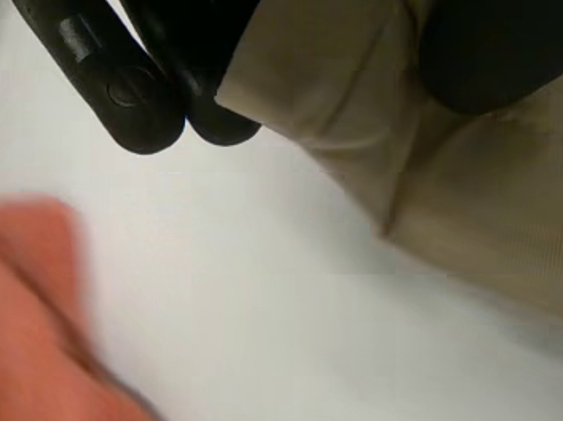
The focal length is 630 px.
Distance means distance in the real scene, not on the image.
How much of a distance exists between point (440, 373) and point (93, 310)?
217 millimetres

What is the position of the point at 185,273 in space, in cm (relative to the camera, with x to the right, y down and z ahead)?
(-4.7, 3.0, 31.2)

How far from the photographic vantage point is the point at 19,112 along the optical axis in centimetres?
51.3

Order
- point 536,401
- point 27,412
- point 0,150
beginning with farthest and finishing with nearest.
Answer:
point 0,150 > point 27,412 > point 536,401

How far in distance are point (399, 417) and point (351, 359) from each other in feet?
0.090

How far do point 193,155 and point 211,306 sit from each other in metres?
0.083

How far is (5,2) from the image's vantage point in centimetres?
61.7

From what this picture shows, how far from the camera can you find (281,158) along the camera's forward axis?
11.34 inches

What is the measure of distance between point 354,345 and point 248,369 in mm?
55

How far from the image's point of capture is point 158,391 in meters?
0.305

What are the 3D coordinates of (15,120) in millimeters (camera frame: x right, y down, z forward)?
(-221, -75, 518)

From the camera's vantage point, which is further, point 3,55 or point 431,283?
point 3,55

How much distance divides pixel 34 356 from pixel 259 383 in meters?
0.138

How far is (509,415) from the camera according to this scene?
19.5 cm

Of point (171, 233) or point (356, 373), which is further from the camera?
point (171, 233)

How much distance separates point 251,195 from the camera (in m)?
0.294

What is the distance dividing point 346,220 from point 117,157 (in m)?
0.185

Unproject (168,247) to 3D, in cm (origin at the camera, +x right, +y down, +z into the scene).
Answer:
(-5.8, 1.9, 32.6)

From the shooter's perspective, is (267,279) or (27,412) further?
(27,412)

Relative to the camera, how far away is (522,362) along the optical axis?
0.197m

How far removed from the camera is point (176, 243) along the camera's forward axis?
1.060ft

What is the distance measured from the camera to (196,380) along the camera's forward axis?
288 mm

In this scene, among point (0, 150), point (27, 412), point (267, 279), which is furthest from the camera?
point (0, 150)
